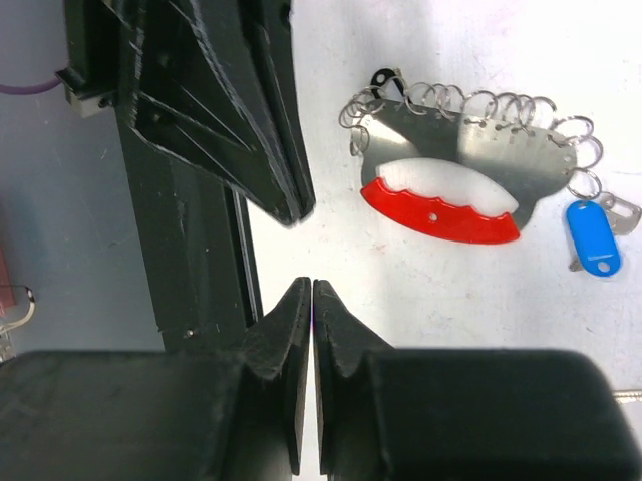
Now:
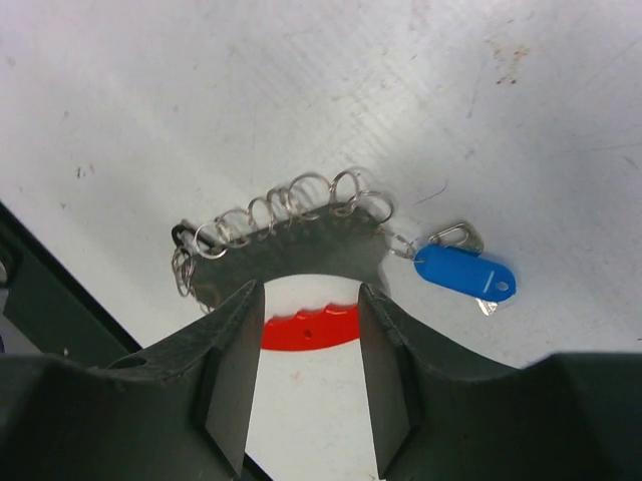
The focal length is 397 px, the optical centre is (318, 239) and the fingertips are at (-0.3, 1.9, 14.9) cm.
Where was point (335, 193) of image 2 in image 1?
[557, 126]
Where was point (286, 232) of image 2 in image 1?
[491, 131]
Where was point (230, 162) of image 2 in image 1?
[488, 50]
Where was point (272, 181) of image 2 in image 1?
[514, 87]
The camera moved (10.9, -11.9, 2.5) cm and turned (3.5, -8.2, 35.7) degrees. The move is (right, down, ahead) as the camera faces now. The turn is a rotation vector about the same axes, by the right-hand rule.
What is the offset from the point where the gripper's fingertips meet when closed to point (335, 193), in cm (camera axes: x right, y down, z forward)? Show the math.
Same point in image 1: (557, 126)
Lens distortion: small
With the camera's turn undone = (557, 126) rotated by (-3.5, 8.2, -35.7) degrees = (515, 0)
Shift in y = 0 − 193 = -193 px
Pixels from centre = 0 − 239 = -239 px
Depth = (focal length × move down − pixels from centre × move ahead) ÷ shift = (397 × (-11.9) − (-239) × 2.5) ÷ (-193) = (-4724.3 − (-597.5)) ÷ (-193) = -4126.8 ÷ (-193) = 21.4 cm
Right of the camera = (x − centre x) × depth ÷ focal length = (335 − 318) × 21.4 ÷ 397 = 0.9 cm
Down from the camera = (y − centre y) × depth ÷ focal length = (193 − 239) × 21.4 ÷ 397 = -2.5 cm
From the fingertips = (right, down, depth) − fingertips = (0.9, -2.5, 21.4) − (-0.3, 1.9, 14.9) = (1.2, -4.4, 6.5) cm
Would closing now pinch that exact spot? no
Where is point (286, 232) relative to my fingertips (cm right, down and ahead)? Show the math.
Same point in image 1: (491, 131)
Lens distortion: small
With the camera's turn undone = (491, 131) rotated by (-3.5, 8.2, -35.7) degrees = (460, 49)
Shift in y = 49 − 232 = -183 px
Pixels from centre = 49 − 239 = -190 px
Depth = (focal length × move down − pixels from centre × move ahead) ÷ shift = (397 × (-11.9) − (-190) × 2.5) ÷ (-183) = (-4724.3 − (-475)) ÷ (-183) = -4249.3 ÷ (-183) = 23.2 cm
Right of the camera = (x − centre x) × depth ÷ focal length = (286 − 318) × 23.2 ÷ 397 = -1.9 cm
Down from the camera = (y − centre y) × depth ÷ focal length = (232 − 239) × 23.2 ÷ 397 = -0.4 cm
From the fingertips = (right, down, depth) − fingertips = (-1.9, -0.4, 23.2) − (-0.3, 1.9, 14.9) = (-1.6, -2.3, 8.3) cm
Would closing now pinch that exact spot? no
